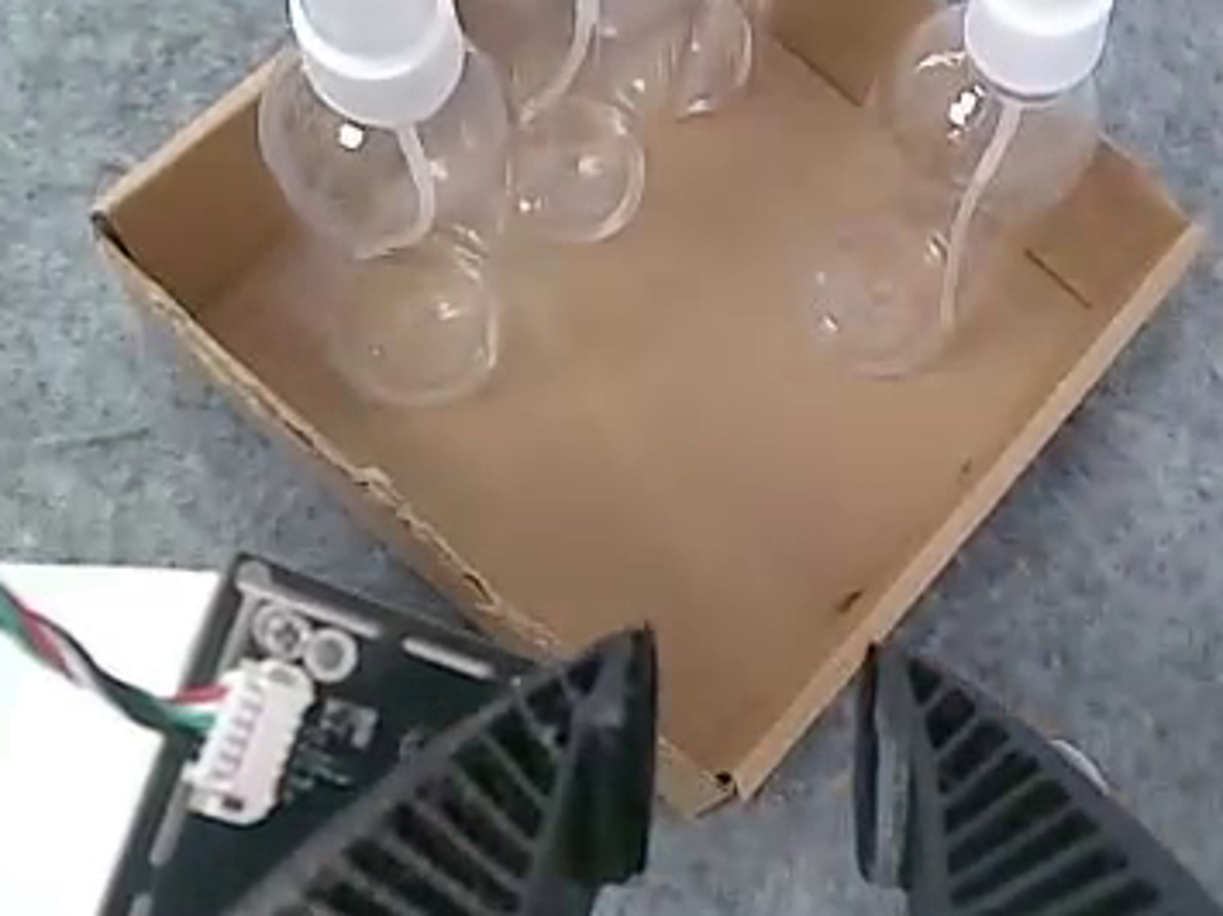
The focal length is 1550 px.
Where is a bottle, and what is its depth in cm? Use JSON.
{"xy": [983, 101], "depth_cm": 26.8}
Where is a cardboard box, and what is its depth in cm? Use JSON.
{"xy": [670, 463], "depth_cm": 35.4}
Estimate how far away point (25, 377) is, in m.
0.328
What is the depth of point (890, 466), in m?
0.363
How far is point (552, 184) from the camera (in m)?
0.373
